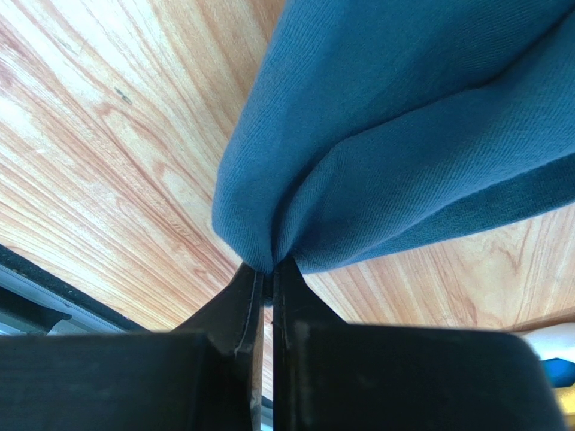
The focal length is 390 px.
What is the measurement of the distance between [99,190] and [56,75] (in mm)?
41

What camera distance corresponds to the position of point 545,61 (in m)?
0.101

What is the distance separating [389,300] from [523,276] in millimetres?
70

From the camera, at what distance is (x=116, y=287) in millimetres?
169

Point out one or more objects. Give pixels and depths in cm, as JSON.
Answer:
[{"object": "slate-blue t-shirt", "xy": [429, 108], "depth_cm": 11.3}]

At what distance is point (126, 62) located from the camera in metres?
0.093

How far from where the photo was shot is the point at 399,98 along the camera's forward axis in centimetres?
11.2

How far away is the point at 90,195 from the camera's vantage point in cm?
12.5

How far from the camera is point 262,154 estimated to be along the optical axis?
0.108m

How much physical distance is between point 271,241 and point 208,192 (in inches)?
1.08

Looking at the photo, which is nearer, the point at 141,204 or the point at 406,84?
the point at 406,84

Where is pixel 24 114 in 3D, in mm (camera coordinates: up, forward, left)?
(27, 100, 71)

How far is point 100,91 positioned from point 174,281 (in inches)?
3.73

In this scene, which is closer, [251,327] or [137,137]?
[251,327]

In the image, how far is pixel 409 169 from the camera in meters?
0.117

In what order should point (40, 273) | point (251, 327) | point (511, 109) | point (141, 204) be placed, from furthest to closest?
point (40, 273), point (141, 204), point (511, 109), point (251, 327)

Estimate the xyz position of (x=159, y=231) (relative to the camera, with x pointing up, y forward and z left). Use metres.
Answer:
(-0.006, 0.143, 0.049)

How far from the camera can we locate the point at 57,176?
117 millimetres
